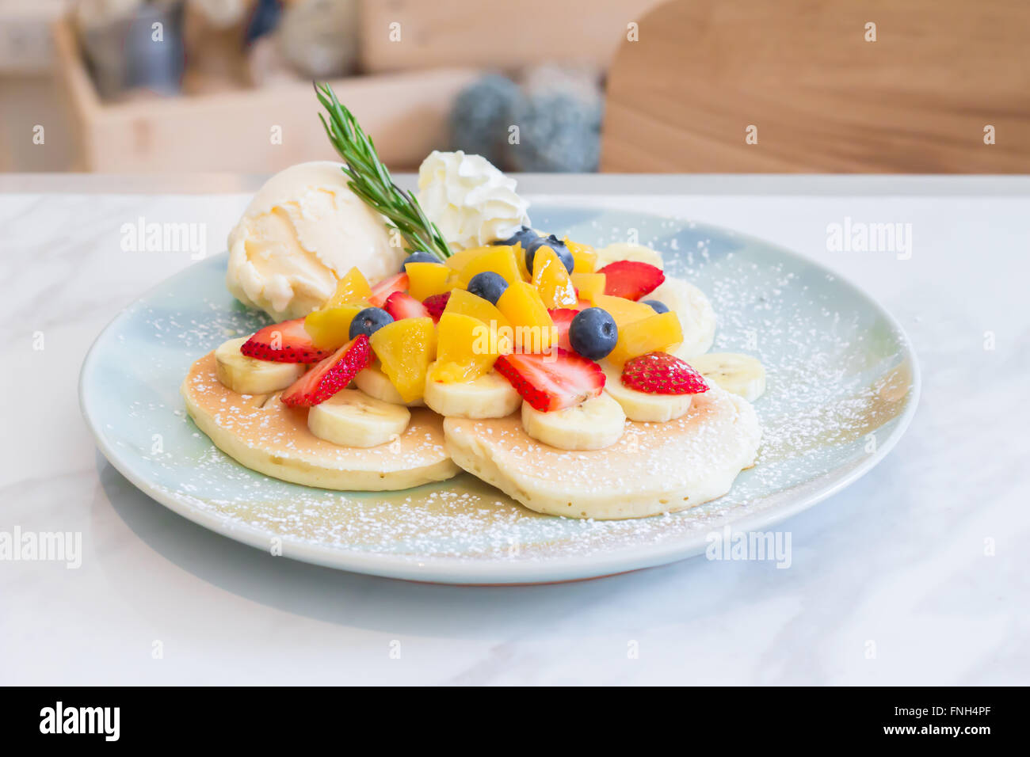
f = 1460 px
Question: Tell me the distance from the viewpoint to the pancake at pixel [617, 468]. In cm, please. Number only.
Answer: 42.2

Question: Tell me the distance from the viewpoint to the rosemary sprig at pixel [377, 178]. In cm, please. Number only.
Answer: 53.1

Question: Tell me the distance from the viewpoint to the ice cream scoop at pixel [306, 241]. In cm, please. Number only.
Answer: 52.1

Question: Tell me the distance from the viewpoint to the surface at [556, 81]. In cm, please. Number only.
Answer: 109.8

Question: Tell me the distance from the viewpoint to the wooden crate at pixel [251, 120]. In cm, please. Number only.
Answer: 105.6

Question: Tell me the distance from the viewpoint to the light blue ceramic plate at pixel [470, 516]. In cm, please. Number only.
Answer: 41.5

